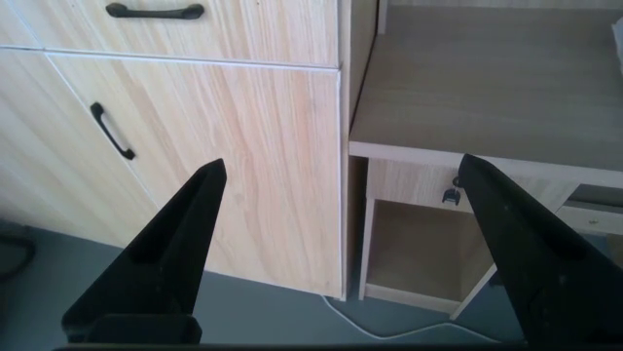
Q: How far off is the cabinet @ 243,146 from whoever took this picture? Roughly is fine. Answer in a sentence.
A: It's roughly 50 centimetres from the lens.
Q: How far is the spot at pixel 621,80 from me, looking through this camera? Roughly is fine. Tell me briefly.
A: Maybe 48 centimetres.
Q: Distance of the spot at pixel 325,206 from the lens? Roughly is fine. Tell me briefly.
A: Roughly 57 centimetres.
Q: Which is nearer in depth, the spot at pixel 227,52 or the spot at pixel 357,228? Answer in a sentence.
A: The spot at pixel 227,52 is nearer the lens.
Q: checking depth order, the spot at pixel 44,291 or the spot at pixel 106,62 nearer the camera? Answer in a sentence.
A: It looks like the spot at pixel 106,62 is nearer.
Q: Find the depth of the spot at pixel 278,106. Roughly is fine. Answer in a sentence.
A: The spot at pixel 278,106 sits about 42 centimetres away.
